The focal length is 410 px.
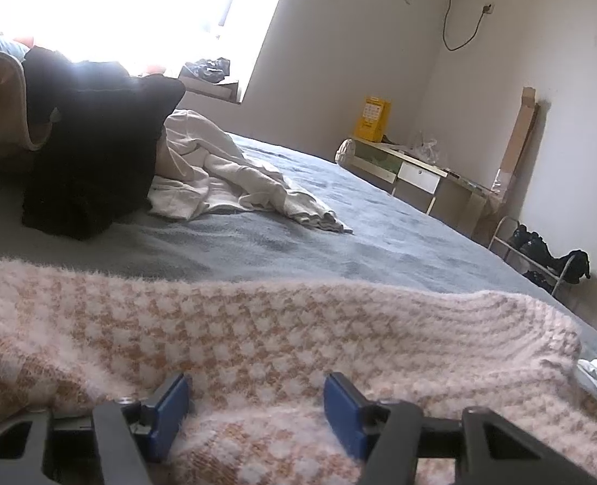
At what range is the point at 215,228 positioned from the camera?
0.40m

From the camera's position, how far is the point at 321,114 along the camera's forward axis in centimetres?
245.3

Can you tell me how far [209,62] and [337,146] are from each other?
0.94m

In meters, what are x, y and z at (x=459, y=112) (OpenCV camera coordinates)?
(1.068, -0.877, 2.482)

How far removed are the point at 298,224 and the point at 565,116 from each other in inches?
85.71

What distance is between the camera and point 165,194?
1.371 feet

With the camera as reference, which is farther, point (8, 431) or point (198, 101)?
point (198, 101)

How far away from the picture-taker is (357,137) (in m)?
2.49

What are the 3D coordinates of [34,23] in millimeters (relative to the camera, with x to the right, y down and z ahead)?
(-1481, -1364, 1785)

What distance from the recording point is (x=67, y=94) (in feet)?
1.12

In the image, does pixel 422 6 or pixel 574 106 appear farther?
pixel 422 6

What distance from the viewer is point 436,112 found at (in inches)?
103.32

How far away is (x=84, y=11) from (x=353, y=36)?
1.65 meters

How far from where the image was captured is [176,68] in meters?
2.21

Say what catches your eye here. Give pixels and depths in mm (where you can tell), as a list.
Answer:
- pink-and-tan knit sweater (252,331)
- grey bed (307,244): 456 mm

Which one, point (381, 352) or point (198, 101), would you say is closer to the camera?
point (381, 352)

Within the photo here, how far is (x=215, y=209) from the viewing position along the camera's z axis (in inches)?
18.14

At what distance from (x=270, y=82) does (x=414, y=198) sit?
1.04m
